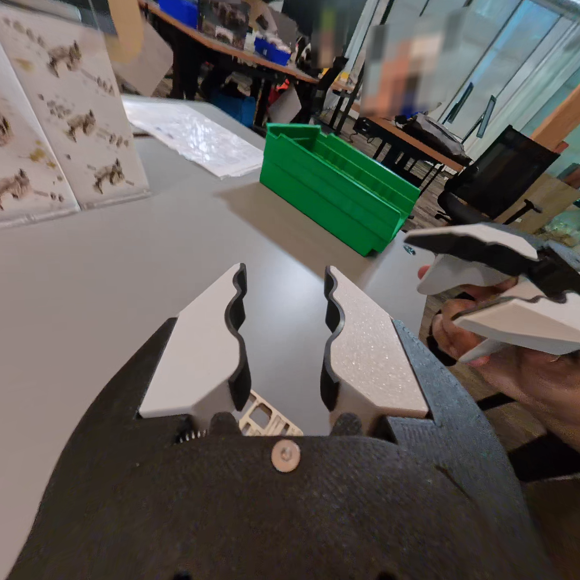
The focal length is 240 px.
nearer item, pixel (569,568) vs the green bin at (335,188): pixel (569,568)
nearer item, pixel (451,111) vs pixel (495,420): pixel (495,420)
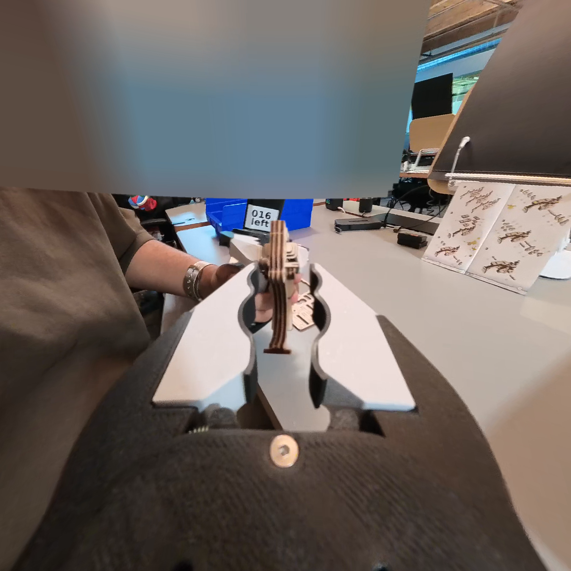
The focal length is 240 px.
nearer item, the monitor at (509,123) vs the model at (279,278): model
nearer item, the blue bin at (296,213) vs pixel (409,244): pixel (409,244)
